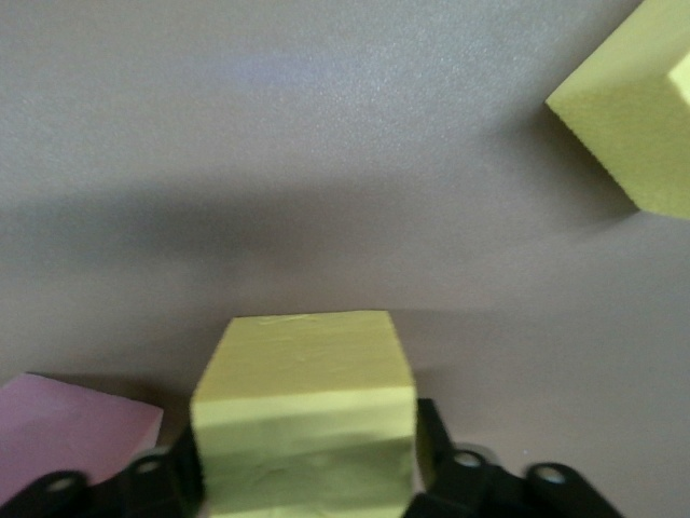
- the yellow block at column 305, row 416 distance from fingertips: 5.4 cm
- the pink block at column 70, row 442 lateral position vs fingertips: left 9.0 cm
